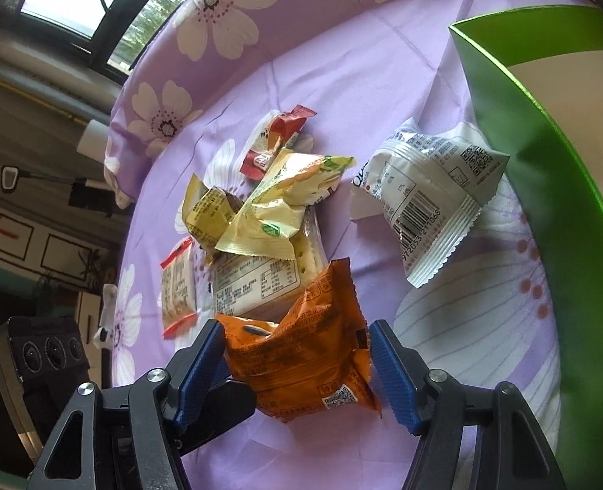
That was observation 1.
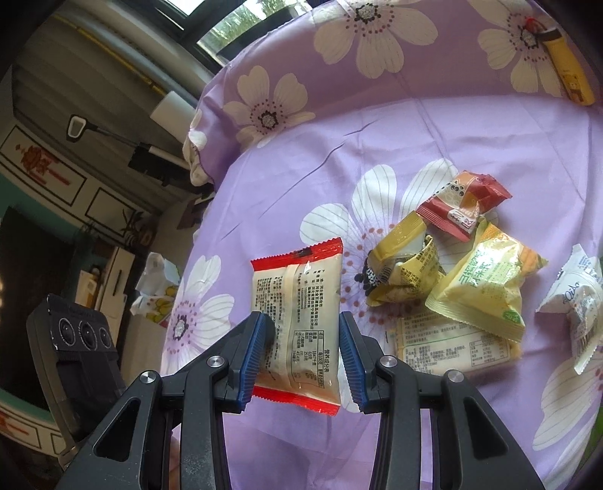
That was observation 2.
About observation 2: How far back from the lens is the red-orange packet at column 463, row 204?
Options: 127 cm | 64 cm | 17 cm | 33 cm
17 cm
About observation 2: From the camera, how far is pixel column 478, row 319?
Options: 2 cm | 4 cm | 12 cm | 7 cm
12 cm
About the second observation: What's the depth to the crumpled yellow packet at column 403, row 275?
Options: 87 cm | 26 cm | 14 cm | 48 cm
14 cm
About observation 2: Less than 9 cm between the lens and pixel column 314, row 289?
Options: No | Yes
No
